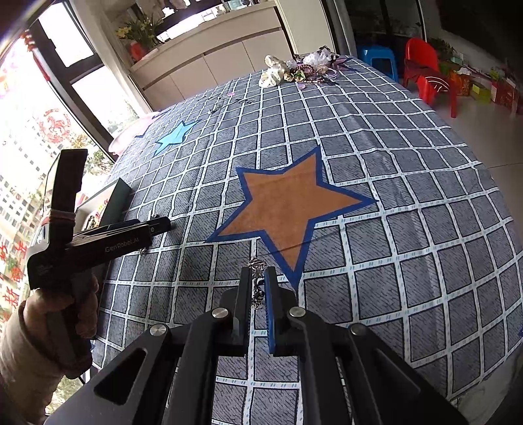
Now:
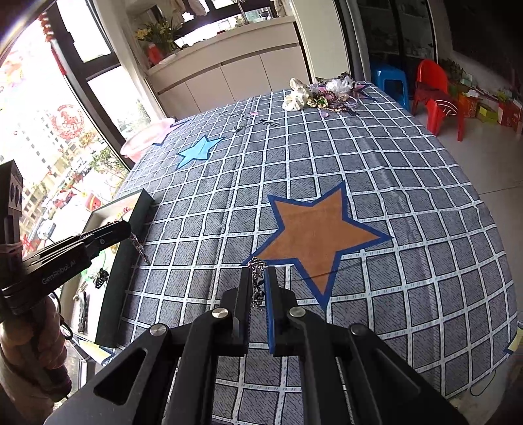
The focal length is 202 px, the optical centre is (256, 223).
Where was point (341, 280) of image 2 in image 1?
[316, 252]
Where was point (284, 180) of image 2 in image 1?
[255, 152]
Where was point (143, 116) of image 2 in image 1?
[132, 114]
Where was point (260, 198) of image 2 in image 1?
[228, 172]
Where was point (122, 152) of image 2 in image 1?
[110, 150]
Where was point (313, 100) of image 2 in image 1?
[290, 75]
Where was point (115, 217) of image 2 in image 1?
[97, 210]
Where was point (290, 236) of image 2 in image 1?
[257, 207]
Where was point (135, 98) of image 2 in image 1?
[122, 97]
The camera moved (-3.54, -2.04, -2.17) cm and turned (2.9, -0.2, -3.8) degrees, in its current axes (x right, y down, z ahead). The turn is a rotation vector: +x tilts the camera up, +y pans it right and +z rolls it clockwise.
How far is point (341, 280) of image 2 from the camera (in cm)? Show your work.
Same point in image 1: (316, 252)
Lens distortion: too large to triangulate
Depth by eye ≈ 17.7 cm
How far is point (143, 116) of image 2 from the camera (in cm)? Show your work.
Same point in image 1: (132, 114)
Lens distortion: too large to triangulate
Depth by eye ≈ 128.7 cm
